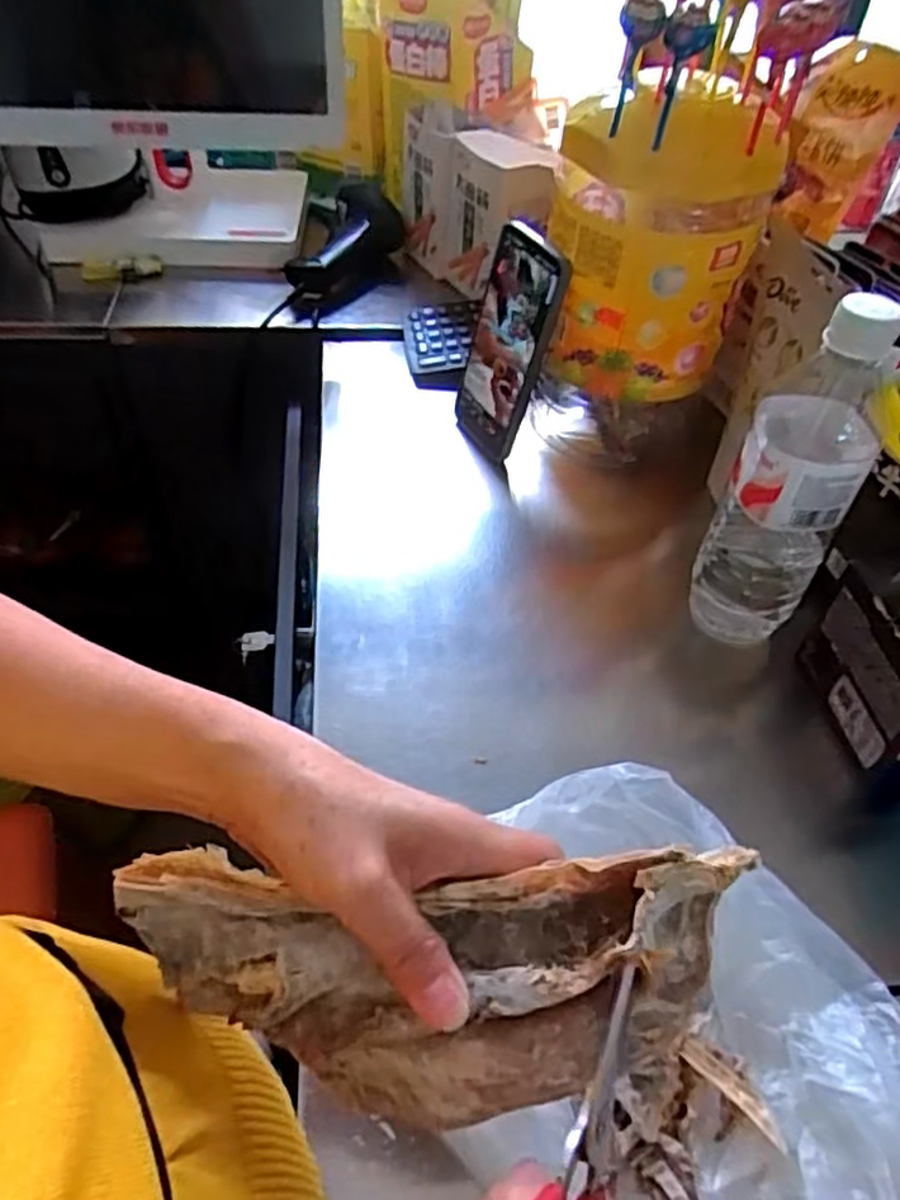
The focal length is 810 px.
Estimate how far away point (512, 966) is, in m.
0.255
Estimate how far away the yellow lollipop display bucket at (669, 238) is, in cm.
55.6
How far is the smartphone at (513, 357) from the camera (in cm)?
59.8
